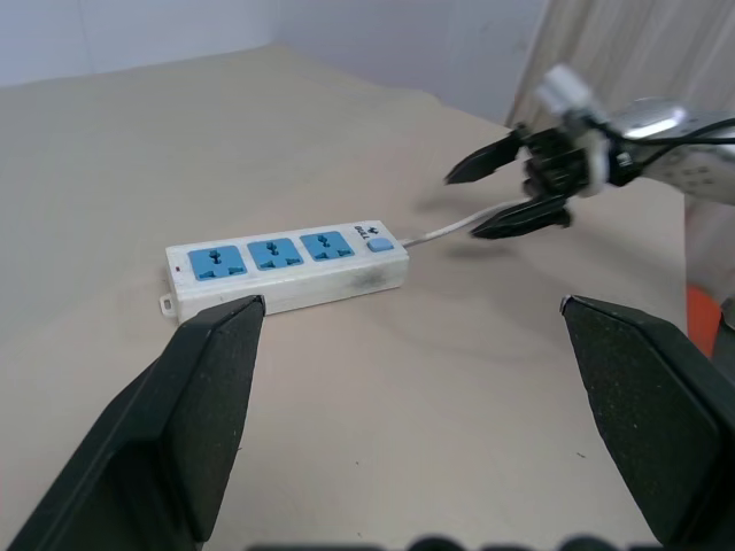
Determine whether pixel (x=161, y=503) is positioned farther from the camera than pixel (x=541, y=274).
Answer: No.
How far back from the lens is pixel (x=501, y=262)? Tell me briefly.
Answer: From where the picture was taken, pixel (x=501, y=262) is about 43.7cm away.
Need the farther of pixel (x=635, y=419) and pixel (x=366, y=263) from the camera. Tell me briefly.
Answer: Between pixel (x=635, y=419) and pixel (x=366, y=263), the one lying at greater depth is pixel (x=366, y=263).
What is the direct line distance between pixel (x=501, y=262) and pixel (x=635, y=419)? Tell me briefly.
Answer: distance from pixel (x=501, y=262) to pixel (x=635, y=419) is roughly 37.2cm
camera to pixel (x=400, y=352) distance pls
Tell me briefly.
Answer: The z-distance from the camera to pixel (x=400, y=352) is 32.8cm.
